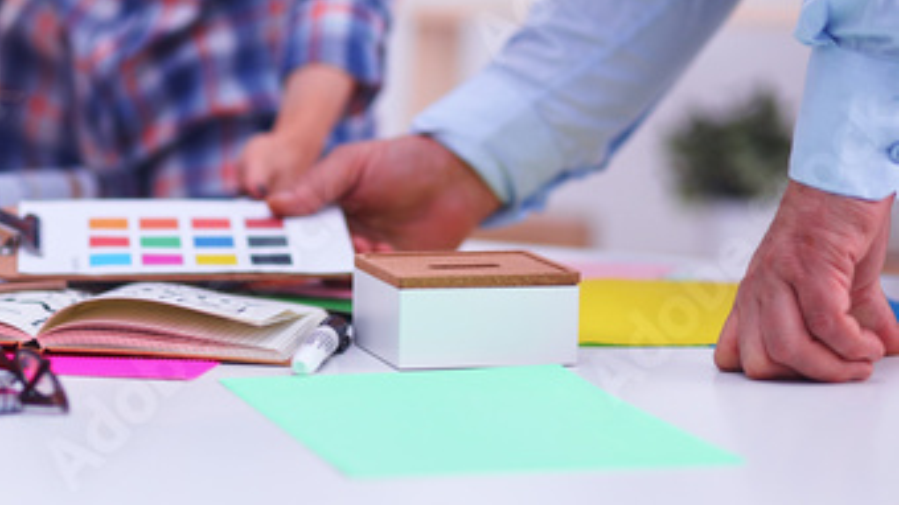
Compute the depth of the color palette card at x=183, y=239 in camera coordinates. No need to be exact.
116 centimetres or so.
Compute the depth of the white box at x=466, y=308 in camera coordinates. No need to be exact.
101 centimetres or so.
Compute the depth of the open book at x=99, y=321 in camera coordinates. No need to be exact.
103 centimetres or so.
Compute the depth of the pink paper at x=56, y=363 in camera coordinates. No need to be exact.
101 centimetres or so.
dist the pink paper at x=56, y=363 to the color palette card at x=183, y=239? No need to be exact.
It's about 17 centimetres.
